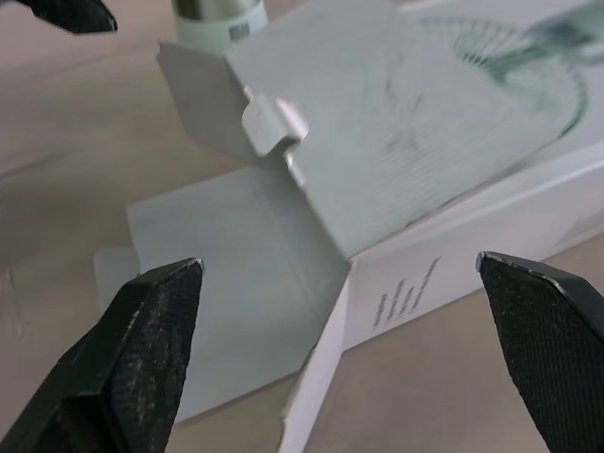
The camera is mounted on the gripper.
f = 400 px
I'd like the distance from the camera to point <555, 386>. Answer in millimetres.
Maybe 71mm.
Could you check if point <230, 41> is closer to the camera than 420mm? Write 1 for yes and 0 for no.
1
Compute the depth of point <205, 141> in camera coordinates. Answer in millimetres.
Approximately 285mm.
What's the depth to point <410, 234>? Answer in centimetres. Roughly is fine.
Estimated at 13cm.
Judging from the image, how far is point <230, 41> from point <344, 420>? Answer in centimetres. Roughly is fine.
I'd say 25cm.
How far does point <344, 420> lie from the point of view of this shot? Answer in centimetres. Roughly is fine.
Looks like 18cm.
